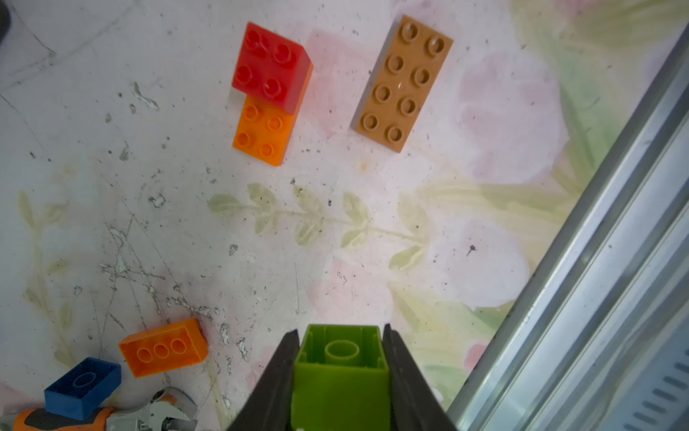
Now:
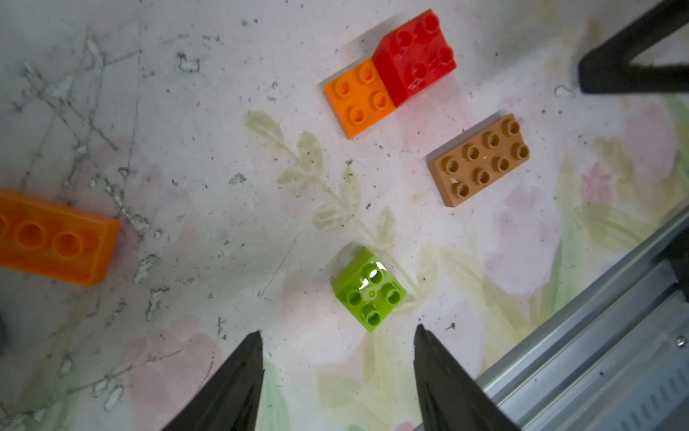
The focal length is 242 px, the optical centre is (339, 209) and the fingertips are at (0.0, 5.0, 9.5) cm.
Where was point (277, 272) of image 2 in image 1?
[298, 291]
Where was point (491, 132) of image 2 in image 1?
[390, 57]
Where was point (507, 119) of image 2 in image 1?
[401, 27]
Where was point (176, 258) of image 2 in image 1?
[235, 319]
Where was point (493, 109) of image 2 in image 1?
[388, 23]
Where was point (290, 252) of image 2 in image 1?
[297, 273]
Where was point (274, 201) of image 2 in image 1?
[263, 247]
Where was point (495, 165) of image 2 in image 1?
[414, 82]
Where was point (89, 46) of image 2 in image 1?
[113, 232]
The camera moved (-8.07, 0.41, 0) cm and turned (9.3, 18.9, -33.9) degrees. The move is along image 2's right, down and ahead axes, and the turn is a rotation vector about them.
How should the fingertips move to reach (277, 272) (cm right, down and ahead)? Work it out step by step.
Same point in image 1: (298, 291)
Lens distortion: small
Corrected for the turn = (298, 291) rotated by (-9.3, -18.9, 33.9) degrees = (142, 280)
Shift in x = 142 - 277 = -135 px
Pixels from centre = 142 - 339 = -197 px
Depth = (focal length * move right - pixels from centre * move ahead) / shift = (242 * (-8.07) - (-197) * 0) / (-135) = (-1952.94 - 0) / (-135) = -1952.94 / (-135) = 14.5 cm
Right of the camera: about -3.7 cm
Down from the camera: about 3.5 cm
From the fingertips = (right, down, depth) - fingertips = (-3.7, 3.5, 14.5) - (0.0, 5.0, 9.5) = (-3.7, -1.5, 5.0) cm
Between the fingers? no
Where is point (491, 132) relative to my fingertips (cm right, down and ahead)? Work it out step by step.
Same point in image 1: (390, 57)
Lens distortion: small
Corrected for the turn = (390, 57) rotated by (-9.3, -18.9, 33.9) degrees = (369, 137)
Shift in x = 369 - 491 = -122 px
Pixels from centre = 369 - 339 = 30 px
Depth = (focal length * move right - pixels from centre * move ahead) / shift = (242 * (-8.07) - 30 * 0) / (-122) = (-1952.94 - 0) / (-122) = -1952.94 / (-122) = 16.0 cm
Right of the camera: about 10.0 cm
Down from the camera: about -4.8 cm
From the fingertips = (right, down, depth) - fingertips = (10.0, -4.8, 16.0) - (0.0, 5.0, 9.5) = (10.0, -9.8, 6.5) cm
Between the fingers? no
